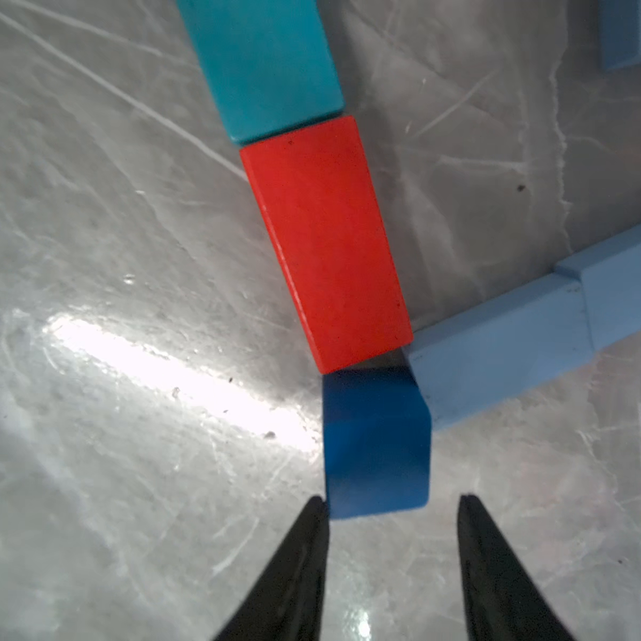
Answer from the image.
the blue cube at (375, 443) width estimate: 2.9 centimetres
the blue cube at (375, 443) z distance from camera: 9.5 centimetres
the heart at (326, 238) camera depth: 9.5 centimetres
